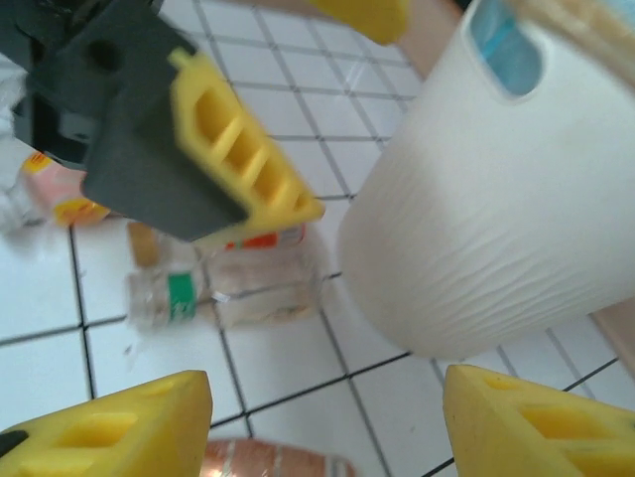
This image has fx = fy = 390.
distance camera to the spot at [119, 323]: 12.1 in
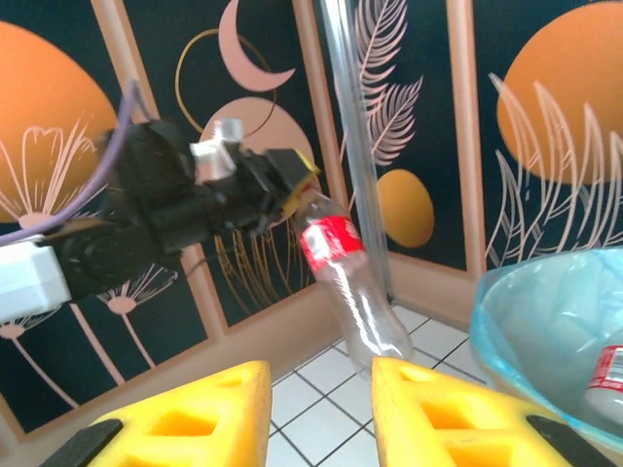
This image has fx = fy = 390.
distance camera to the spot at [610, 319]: 15.7 in
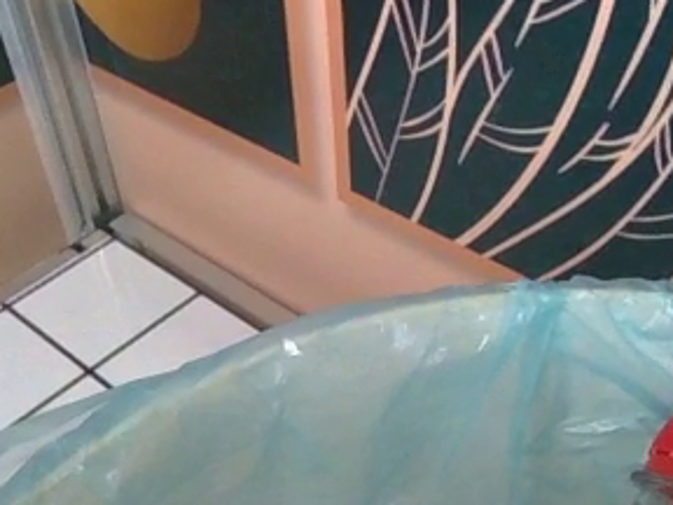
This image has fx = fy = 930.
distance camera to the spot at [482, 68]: 17.1 in
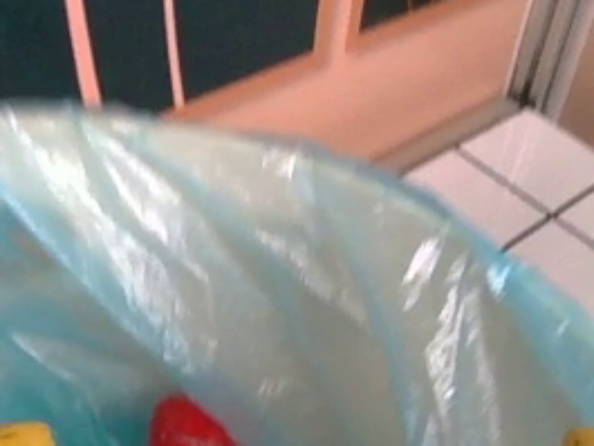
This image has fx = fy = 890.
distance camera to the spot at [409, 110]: 28.2 in
